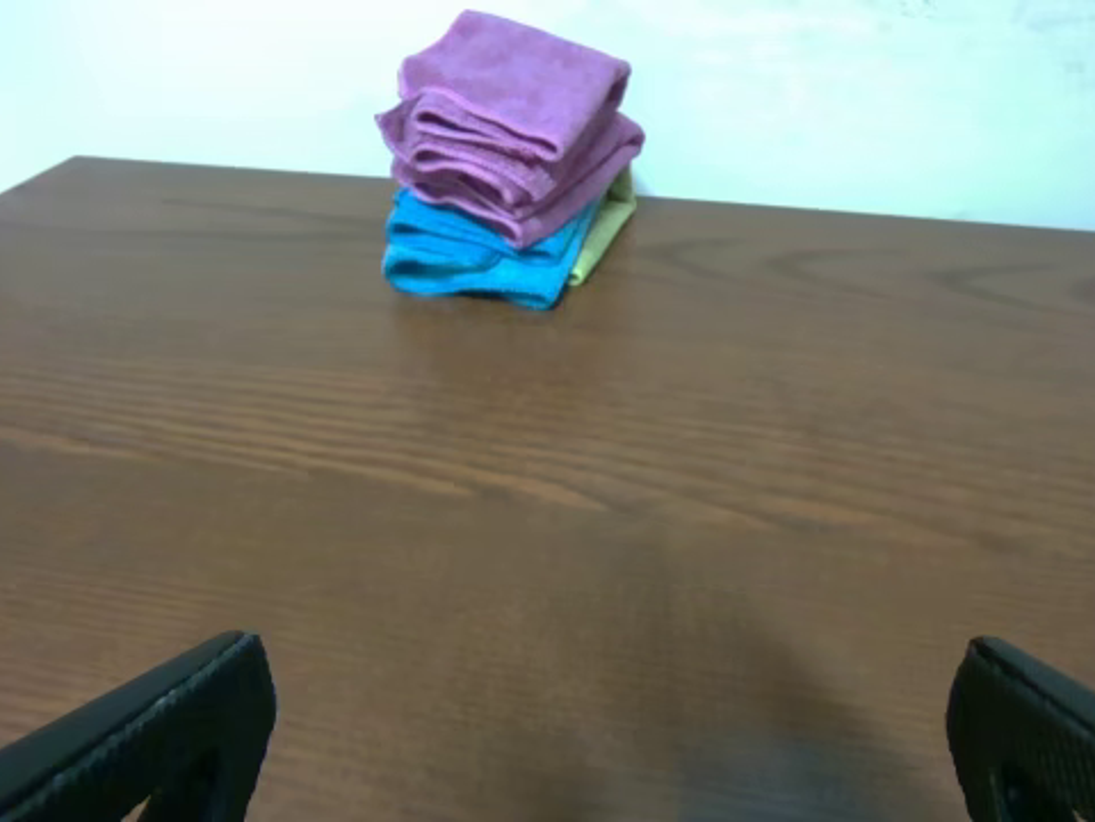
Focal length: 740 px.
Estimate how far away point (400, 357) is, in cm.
41.7
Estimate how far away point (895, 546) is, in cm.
31.6
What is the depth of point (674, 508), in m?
0.332
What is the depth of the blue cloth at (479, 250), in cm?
45.5
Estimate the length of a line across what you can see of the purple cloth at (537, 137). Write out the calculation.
Actual span ≈ 14.2 cm
Edge pixels: (402, 70), (612, 175)
Span in the image = sqrt((612 - 402)^2 + (175 - 70)^2) = 235 px
